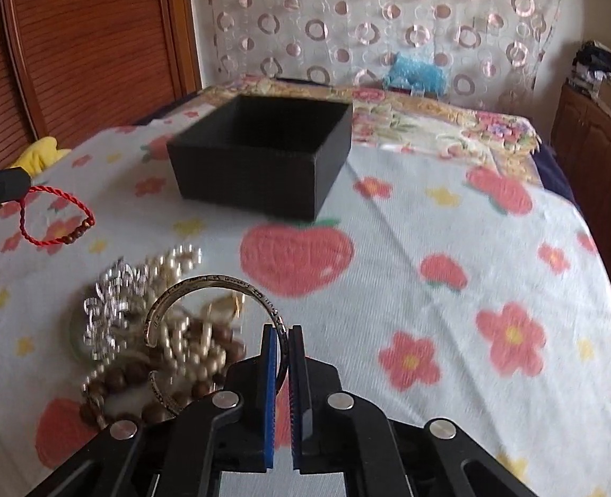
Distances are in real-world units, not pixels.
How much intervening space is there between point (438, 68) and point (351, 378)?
81.68 inches

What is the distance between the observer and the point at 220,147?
0.750 ft

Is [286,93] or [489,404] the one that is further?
[286,93]

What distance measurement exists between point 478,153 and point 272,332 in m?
1.095

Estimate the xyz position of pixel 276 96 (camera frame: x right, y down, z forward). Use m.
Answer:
(-0.028, -0.158, 0.314)

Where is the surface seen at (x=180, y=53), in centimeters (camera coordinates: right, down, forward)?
(-54.2, -87.3, 119.1)

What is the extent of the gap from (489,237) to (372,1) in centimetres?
196.8

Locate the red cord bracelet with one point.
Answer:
(56,226)

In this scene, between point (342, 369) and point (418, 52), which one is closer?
point (342, 369)

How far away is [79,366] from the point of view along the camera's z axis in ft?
0.517

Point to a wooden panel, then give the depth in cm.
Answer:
(72, 30), 65.1 cm

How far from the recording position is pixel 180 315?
17.0 cm

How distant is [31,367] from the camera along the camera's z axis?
151mm

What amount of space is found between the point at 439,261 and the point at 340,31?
2.017 metres

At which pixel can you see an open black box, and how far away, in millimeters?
(252, 173), 236 millimeters

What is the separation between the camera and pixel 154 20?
97.3 centimetres

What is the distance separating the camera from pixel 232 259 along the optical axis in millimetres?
225

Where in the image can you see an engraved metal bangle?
(204,288)

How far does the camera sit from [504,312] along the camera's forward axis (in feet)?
0.612

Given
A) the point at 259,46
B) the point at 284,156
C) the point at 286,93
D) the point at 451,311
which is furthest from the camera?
the point at 259,46

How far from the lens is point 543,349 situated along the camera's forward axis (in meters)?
0.164
